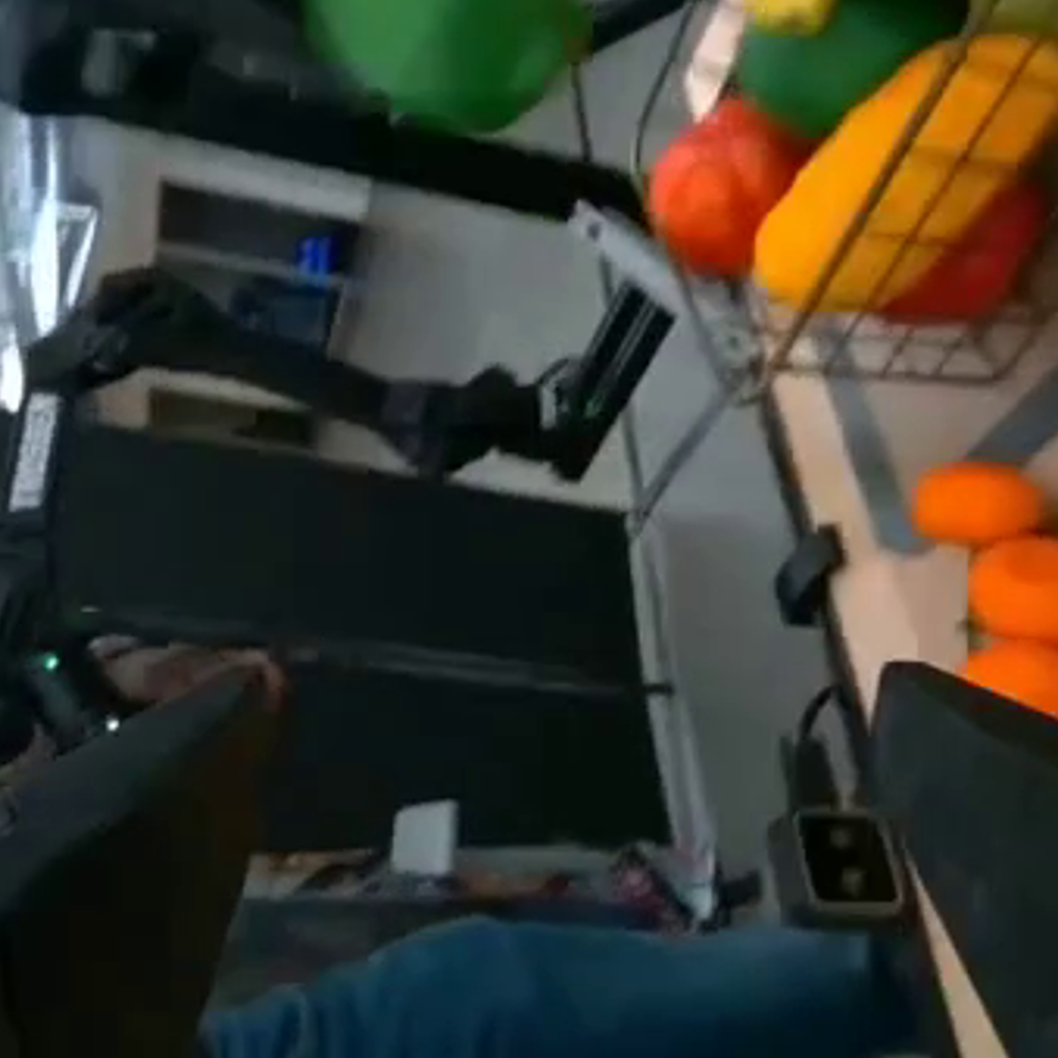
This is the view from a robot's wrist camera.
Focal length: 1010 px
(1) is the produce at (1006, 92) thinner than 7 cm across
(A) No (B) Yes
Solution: (B)
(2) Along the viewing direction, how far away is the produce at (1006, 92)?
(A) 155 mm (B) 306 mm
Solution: (B)
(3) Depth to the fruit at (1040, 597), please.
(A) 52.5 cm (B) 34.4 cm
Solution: (B)
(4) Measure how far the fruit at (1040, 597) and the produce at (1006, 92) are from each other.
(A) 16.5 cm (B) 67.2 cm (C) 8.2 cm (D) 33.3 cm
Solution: (A)
